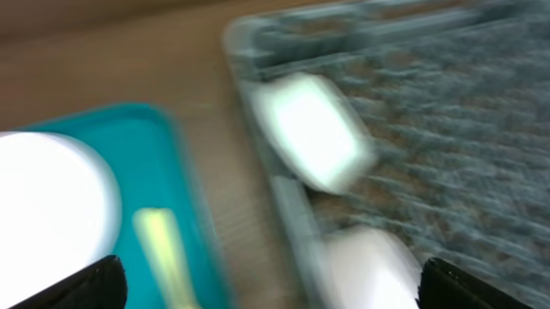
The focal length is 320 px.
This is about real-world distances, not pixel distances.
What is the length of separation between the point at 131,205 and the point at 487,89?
1.542ft

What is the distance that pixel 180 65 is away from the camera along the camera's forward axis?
406mm

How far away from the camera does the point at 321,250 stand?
25.6 centimetres

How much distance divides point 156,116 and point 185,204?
0.107 m

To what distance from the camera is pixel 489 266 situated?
13.98 inches

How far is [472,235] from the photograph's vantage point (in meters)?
0.364

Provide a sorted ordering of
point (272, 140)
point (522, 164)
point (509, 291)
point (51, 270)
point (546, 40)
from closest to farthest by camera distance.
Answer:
point (272, 140) → point (51, 270) → point (509, 291) → point (522, 164) → point (546, 40)

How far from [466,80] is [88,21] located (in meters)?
0.499

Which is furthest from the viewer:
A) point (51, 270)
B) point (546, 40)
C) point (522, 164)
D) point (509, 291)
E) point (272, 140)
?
point (546, 40)

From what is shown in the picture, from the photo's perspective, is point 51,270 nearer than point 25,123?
Yes

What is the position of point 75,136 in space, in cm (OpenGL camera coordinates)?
(-22.3, 2.0, -35.1)

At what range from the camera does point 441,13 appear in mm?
407

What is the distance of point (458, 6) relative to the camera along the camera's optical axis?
0.410 metres

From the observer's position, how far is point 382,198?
0.372 meters

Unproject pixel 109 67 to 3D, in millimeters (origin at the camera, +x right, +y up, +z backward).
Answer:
(-205, 108, -391)

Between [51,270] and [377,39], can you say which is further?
[377,39]

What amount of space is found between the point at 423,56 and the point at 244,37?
10.20 inches

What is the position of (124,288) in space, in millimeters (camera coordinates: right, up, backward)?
(-47, -42, -97)

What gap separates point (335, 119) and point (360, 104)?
162 millimetres

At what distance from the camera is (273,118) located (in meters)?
0.264

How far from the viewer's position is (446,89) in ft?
1.389

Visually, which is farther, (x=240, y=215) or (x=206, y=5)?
(x=206, y=5)

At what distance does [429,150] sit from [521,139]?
0.124m
